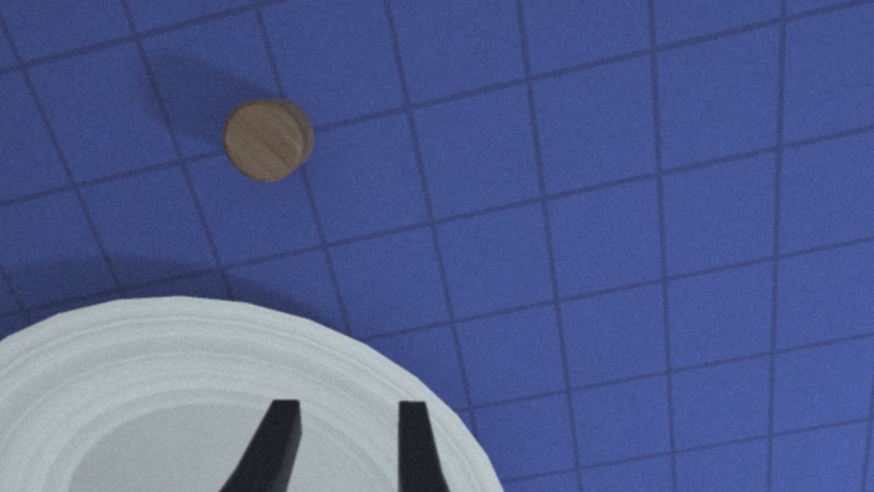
Quick check: the plate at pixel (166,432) or the cylinder, which is closer to the claw?
The cylinder
Which horizontal and vertical shift centers the end effector on the spot at pixel (134,487), in cm?
11.1 cm left, 10.9 cm down
To get my fingers lined up with the spot at pixel (441,71), which way and how far do I move sideways, in cm?
2.5 cm right
